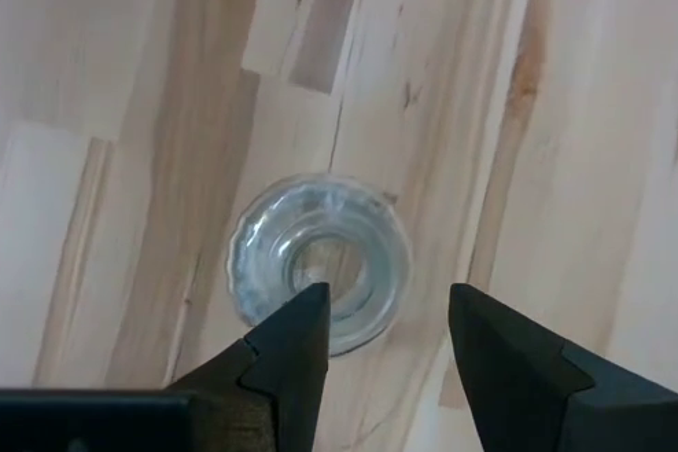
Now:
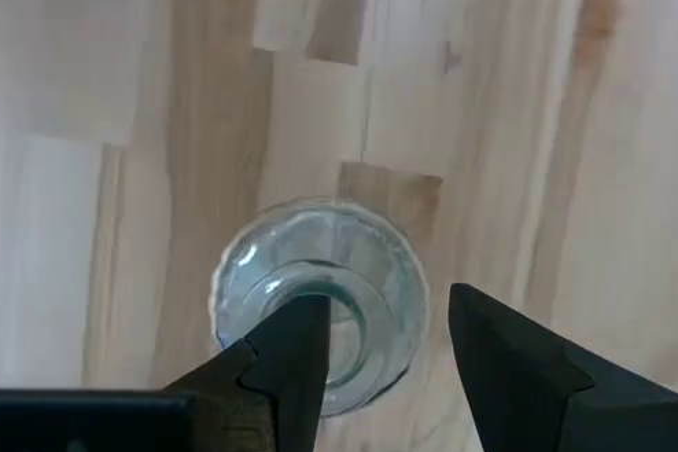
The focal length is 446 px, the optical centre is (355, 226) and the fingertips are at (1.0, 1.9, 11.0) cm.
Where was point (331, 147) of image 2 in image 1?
[303, 161]
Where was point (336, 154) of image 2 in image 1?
[308, 167]
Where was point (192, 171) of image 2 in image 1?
[175, 170]
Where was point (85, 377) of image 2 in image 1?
[41, 366]
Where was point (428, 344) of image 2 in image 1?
[385, 334]
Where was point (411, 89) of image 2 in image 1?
[375, 119]
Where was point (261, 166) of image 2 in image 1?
[240, 173]
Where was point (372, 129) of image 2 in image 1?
[339, 149]
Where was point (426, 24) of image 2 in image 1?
[391, 67]
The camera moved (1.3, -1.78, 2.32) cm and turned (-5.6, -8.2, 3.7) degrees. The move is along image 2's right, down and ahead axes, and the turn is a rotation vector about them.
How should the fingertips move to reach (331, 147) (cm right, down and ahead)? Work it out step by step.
In image 1: (303, 161)
Lens distortion: small
With the camera's turn undone = (303, 161) rotated by (5.6, 8.2, -3.7) degrees = (361, 118)
Disparity in x = 361 - 331 = 30 px
Pixels from centre = 361 - 355 = 6 px
Depth = (focal length * move right - pixels from centre * move ahead) / disparity = (446 * 1.3 - 6 * 2.32) / 30 = (579.8 - 13.92) / 30 = 565.88 / 30 = 18.9 cm
Right of the camera = (x - centre x) * depth / focal length = (331 - 355) * 18.9 / 446 = -1.0 cm
Down from the camera = (y - centre y) * depth / focal length = (147 - 226) * 18.9 / 446 = -3.3 cm
From the fingertips = (right, down, depth) - fingertips = (-1.0, -3.3, 18.9) - (1.0, 1.9, 11.0) = (-2.0, -5.2, 7.9) cm
Is that point where the fingertips would close? no
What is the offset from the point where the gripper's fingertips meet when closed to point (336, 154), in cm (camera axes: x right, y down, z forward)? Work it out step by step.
In image 1: (308, 167)
Lens distortion: small
With the camera's turn undone = (308, 167) rotated by (5.6, 8.2, -3.7) degrees = (367, 123)
Disparity in x = 367 - 336 = 31 px
Pixels from centre = 367 - 355 = 12 px
Depth = (focal length * move right - pixels from centre * move ahead) / disparity = (446 * 1.3 - 12 * 2.32) / 31 = (579.8 - 27.84) / 31 = 551.96 / 31 = 17.8 cm
Right of the camera = (x - centre x) * depth / focal length = (336 - 355) * 17.8 / 446 = -0.8 cm
Down from the camera = (y - centre y) * depth / focal length = (154 - 226) * 17.8 / 446 = -2.9 cm
From the fingertips = (right, down, depth) - fingertips = (-0.8, -2.9, 17.8) - (1.0, 1.9, 11.0) = (-1.8, -4.8, 6.8) cm
Is that point where the fingertips would close? no
